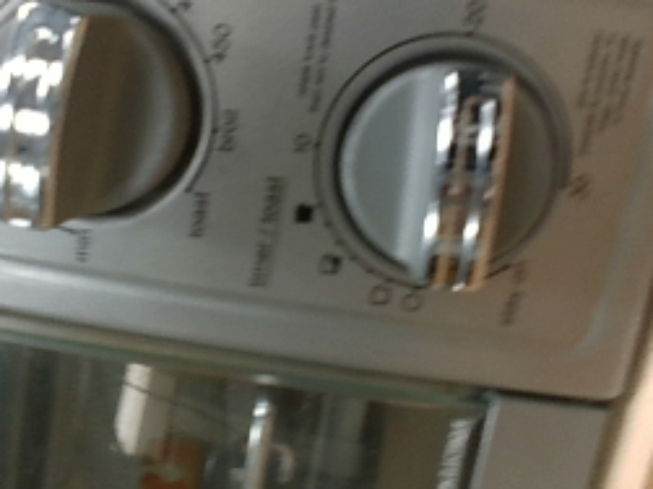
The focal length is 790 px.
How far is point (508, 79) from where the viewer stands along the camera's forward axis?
11.7 cm

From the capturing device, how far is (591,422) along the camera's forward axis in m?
0.154

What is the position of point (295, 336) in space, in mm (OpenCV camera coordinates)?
(-6, 17, 145)

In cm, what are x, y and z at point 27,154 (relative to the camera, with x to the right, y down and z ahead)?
(-4.3, -1.3, 11.3)

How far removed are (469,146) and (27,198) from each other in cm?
6.5

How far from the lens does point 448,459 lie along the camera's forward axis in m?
0.157

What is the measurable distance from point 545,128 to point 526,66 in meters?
0.011

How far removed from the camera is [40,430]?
15.5 cm

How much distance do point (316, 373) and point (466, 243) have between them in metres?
0.043

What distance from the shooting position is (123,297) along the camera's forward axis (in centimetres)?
14.3

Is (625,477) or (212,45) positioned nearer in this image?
(212,45)

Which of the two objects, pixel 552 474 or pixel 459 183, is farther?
pixel 552 474

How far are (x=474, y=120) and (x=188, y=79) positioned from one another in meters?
0.048

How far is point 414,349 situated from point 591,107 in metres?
0.052

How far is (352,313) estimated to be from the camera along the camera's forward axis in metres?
0.143

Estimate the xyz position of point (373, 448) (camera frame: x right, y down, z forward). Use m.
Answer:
(0.009, 0.040, 0.157)

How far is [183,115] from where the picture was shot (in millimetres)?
130

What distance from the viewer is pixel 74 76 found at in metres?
0.112

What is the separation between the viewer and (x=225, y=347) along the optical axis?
14.6 centimetres

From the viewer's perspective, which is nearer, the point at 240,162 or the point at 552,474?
the point at 240,162

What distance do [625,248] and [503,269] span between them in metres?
0.022
